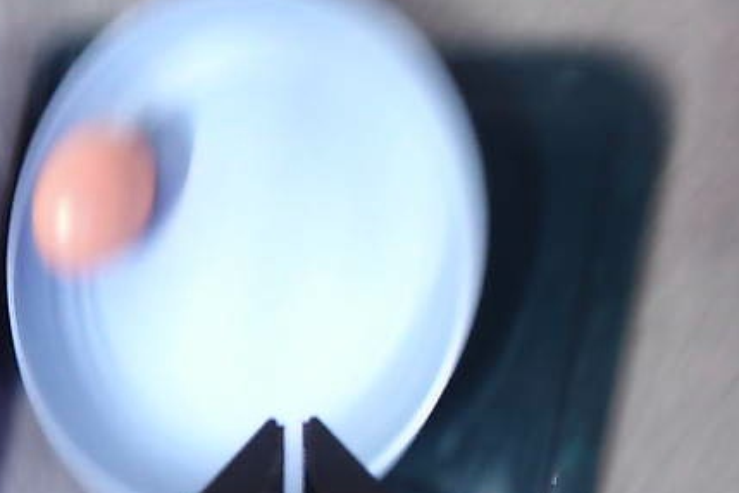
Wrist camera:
If a pan meant to centre the egg at pixel (97, 180) went the right way but far too far, which edge of the view would the egg at pixel (97, 180) drift toward, left or right?
Answer:
right
If you push the egg at pixel (97, 180) toward the centre of the photo, on which side of it are you, left or right?
Answer:
left
